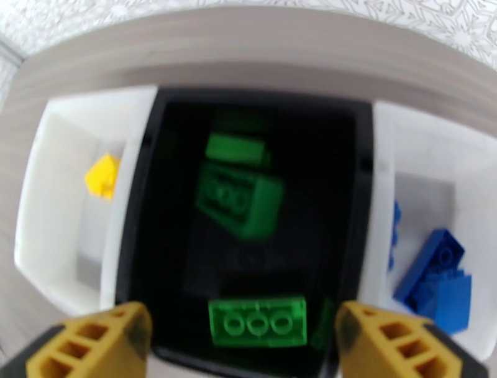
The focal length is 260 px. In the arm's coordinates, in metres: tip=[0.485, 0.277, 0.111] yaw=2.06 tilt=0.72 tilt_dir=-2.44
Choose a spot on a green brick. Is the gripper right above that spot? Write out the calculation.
Green brick: pixel (242, 323)
Where the gripper would land: (273, 287)
Error right in the image ≈ -0.018 m
Error up in the image ≈ -0.023 m
Image right, in the arm's axes = (cos(yaw), sin(yaw)) = (cos(2.06), sin(2.06)) = (-0.470, 0.883)
Image up, in the arm's axes = (-sin(yaw), cos(yaw)) = (-0.883, -0.470)
Move = error right · image right + error up · image up = -0.018 · (-0.470, 0.883) + (-0.023) · (-0.883, -0.470) = (0.029, -0.005) m
Goal = tip + move = (0.485, 0.277) + (0.029, -0.005) = (0.514, 0.272) m
Distance to move = √(0.029² + (-0.005)²) = 0.029 m
Lined up (within 0.02 m)? 0.029 ≥ 0.02, so no
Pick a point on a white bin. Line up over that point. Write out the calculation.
White bin: pixel (68, 227)
Where the gripper would land: (273, 287)
Error right in the image ≈ -0.186 m
Error up in the image ≈ 0.039 m
Image right, in the arm's axes = (cos(yaw), sin(yaw)) = (cos(2.06), sin(2.06)) = (-0.470, 0.883)
Image up, in the arm's axes = (-sin(yaw), cos(yaw)) = (-0.883, -0.470)
Move = error right · image right + error up · image up = -0.186 · (-0.470, 0.883) + 0.039 · (-0.883, -0.470) = (0.053, -0.183) m
Goal = tip + move = (0.485, 0.277) + (0.053, -0.183) = (0.538, 0.094) m
Distance to move = √(0.053² + (-0.183)²) = 0.191 m
Lined up before the move (within 0.02 m)? 0.191 ≥ 0.02, so no
